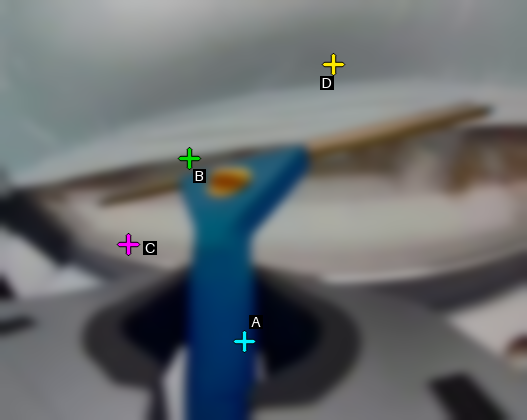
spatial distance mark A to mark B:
17.1 cm.
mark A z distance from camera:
6.8 cm.
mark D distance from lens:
10.9 cm.
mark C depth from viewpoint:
56.2 cm.
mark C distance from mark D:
72.2 cm.
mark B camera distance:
18.4 cm.
